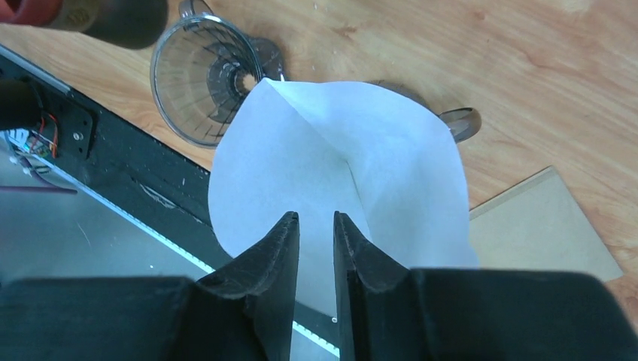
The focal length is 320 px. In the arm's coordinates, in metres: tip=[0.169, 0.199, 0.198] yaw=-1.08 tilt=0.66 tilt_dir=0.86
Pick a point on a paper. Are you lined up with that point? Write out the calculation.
Paper: pixel (302, 129)
Where the gripper would land if lowered straight down: (362, 148)
Error right in the image: about -0.002 m
Error up in the image: about 0.039 m
Image right, in the arm's axes = (cos(yaw), sin(yaw)) = (cos(-1.08), sin(-1.08)) = (0.471, -0.882)
Image up, in the arm's axes = (-sin(yaw), cos(yaw)) = (0.882, 0.471)
Move = error right * image right + error up * image up = -0.002 * (0.471, -0.882) + 0.039 * (0.882, 0.471) = (0.033, 0.020) m
New position = tip + move = (0.169, 0.199) + (0.033, 0.020) = (0.202, 0.219) m
Distance to move = sqrt(0.033^2 + 0.020^2) = 0.039 m
Lined up (within 0.02 m)? 0.039 >= 0.02, so no
